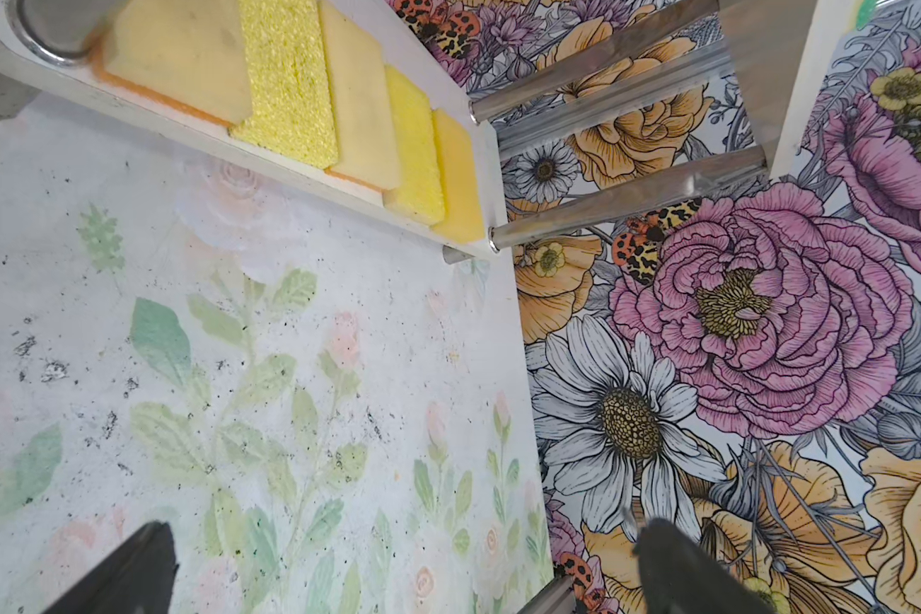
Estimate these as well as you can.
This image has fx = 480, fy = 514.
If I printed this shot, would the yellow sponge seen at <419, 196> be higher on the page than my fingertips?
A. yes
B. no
A. yes
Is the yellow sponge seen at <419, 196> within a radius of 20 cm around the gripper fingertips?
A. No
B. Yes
A. No
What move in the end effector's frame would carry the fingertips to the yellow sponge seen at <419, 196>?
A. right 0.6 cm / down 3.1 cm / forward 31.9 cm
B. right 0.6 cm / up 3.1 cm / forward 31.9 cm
A. right 0.6 cm / down 3.1 cm / forward 31.9 cm
